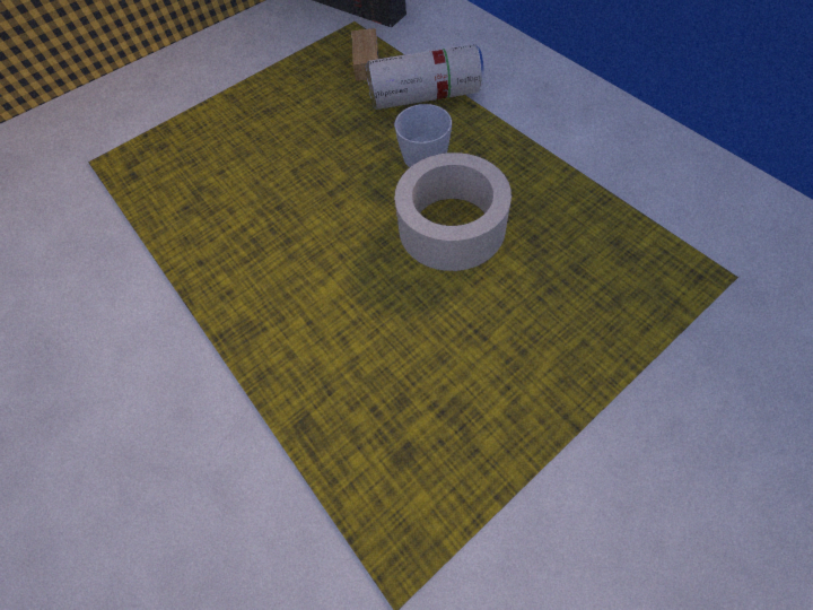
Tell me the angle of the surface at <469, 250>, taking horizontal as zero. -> 90 degrees.
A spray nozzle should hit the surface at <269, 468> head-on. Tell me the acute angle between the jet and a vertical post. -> 0 degrees.
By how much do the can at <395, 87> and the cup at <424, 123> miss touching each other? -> 0.05 meters.
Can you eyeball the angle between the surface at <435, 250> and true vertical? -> 0 degrees.
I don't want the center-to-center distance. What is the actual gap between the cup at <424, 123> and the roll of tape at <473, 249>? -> 0.02 meters.
